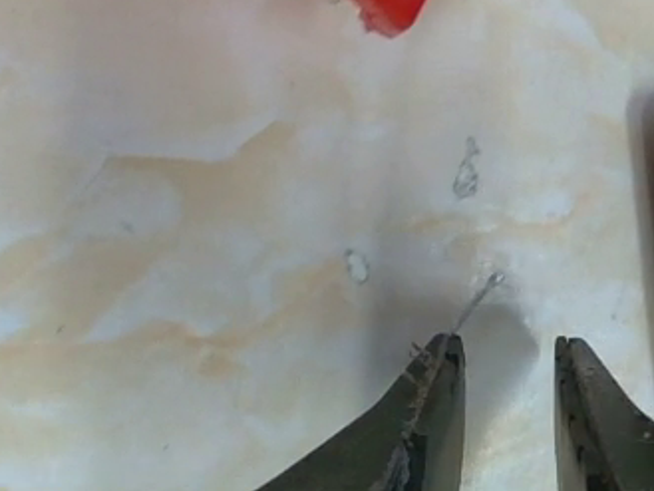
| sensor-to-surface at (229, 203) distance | 14.4 centimetres. |
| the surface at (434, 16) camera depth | 14.6 centimetres. |
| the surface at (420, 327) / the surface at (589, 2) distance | 6.6 centimetres. |
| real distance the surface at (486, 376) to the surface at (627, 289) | 3.2 centimetres. |
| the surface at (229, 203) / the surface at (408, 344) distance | 3.9 centimetres. |
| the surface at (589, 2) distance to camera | 15.0 centimetres. |
